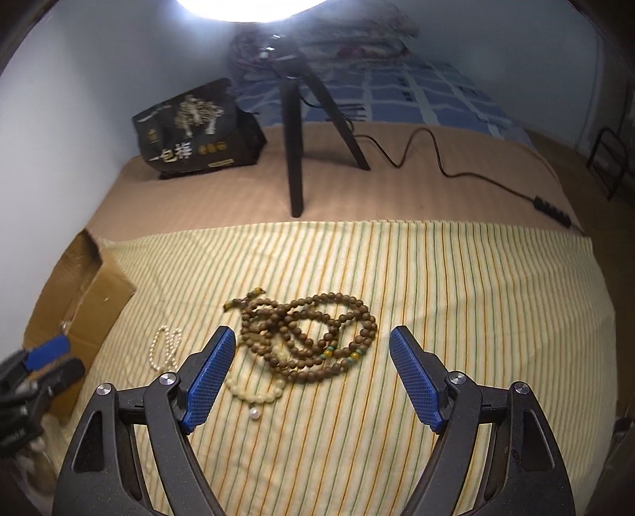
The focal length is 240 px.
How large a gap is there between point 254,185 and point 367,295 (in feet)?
0.716

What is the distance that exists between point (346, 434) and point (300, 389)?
49 millimetres

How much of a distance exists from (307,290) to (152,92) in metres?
0.769

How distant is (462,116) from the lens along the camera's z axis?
0.391 meters

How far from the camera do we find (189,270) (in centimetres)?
24.7

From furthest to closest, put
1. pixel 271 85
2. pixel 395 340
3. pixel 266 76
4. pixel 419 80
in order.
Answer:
pixel 266 76
pixel 271 85
pixel 419 80
pixel 395 340

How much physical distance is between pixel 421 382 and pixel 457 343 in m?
0.117

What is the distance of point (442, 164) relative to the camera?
28.3cm

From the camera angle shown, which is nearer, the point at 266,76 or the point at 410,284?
the point at 410,284

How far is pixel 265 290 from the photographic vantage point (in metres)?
0.218

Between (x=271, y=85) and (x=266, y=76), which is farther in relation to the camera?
(x=266, y=76)

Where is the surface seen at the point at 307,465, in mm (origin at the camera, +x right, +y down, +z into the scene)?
(-4, 144, 130)

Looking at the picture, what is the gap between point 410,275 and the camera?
0.656ft

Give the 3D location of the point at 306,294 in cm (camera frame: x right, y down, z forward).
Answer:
(-0.5, 2.7, 20.8)

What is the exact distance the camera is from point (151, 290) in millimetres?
244

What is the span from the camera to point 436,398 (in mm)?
62

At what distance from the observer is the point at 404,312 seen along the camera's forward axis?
18.4 centimetres
